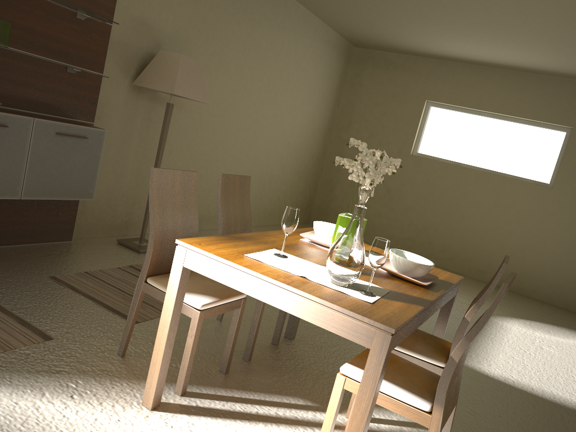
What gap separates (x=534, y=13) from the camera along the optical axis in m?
4.67

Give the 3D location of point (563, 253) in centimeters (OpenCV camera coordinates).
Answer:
(373, 51, 675)

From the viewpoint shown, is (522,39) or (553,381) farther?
(522,39)

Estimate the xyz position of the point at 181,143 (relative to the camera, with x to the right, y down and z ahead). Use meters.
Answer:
(-1.11, -0.76, 5.23)

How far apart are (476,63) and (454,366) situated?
248 inches

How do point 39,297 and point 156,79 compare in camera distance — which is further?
point 156,79

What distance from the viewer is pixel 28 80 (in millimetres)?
3590

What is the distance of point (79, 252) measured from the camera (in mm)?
4096

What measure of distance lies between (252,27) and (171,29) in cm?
130

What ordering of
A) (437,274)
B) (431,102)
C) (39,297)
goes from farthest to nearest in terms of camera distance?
1. (431,102)
2. (39,297)
3. (437,274)

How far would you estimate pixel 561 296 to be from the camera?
6772 millimetres

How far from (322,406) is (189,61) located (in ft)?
10.1

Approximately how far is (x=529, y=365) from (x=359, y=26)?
474 cm

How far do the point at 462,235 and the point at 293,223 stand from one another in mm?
5729

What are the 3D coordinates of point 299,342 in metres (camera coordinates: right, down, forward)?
(0.08, 0.87, 3.41)

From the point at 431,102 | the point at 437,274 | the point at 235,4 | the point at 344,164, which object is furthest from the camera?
the point at 431,102

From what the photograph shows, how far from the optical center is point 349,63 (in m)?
8.09

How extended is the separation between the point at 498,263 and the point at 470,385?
13.6ft

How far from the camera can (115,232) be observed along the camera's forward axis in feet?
15.7

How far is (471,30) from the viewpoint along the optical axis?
18.6 ft

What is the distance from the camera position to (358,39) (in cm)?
749

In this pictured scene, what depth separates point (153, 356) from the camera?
2.22 meters

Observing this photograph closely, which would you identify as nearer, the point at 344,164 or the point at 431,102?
the point at 344,164
